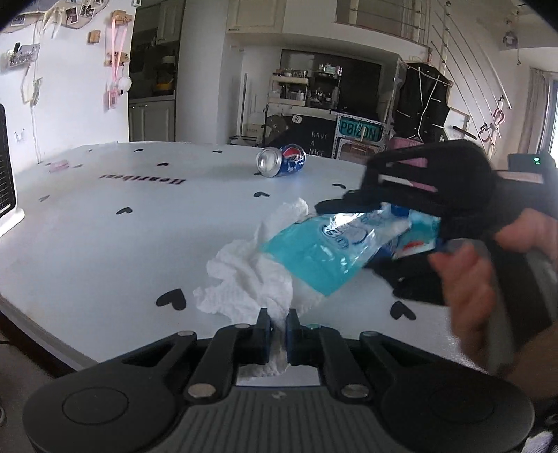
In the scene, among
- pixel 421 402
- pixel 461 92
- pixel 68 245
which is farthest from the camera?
pixel 461 92

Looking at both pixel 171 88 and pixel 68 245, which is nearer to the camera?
pixel 68 245

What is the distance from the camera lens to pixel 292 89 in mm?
1944

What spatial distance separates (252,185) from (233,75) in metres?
2.233

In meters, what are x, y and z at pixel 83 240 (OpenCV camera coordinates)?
(-0.250, -0.016, 0.262)

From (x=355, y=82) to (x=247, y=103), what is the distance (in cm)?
110.4

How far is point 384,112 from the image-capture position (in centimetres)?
182.2

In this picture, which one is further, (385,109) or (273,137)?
(273,137)

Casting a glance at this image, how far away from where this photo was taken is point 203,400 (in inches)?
2.15

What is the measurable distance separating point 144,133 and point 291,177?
7.944 feet

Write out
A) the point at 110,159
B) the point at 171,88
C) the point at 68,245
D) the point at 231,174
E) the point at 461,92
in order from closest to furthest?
the point at 68,245 < the point at 231,174 < the point at 110,159 < the point at 461,92 < the point at 171,88

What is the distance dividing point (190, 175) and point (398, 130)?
191.1cm

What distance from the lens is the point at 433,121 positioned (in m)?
1.649

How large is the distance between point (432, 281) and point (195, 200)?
0.338 metres

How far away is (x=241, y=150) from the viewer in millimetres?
675

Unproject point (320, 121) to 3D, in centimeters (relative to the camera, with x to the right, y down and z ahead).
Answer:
(34.1, -112.2, 198.3)

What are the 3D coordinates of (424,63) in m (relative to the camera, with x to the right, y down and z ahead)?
(1.151, -1.511, 1.407)

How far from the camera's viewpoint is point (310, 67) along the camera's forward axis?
1.999m

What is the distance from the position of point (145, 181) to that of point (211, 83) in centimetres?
195.7

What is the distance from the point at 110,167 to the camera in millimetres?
517

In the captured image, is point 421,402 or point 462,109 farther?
point 462,109

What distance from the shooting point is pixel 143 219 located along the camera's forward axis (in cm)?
31.9

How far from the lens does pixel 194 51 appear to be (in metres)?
1.665
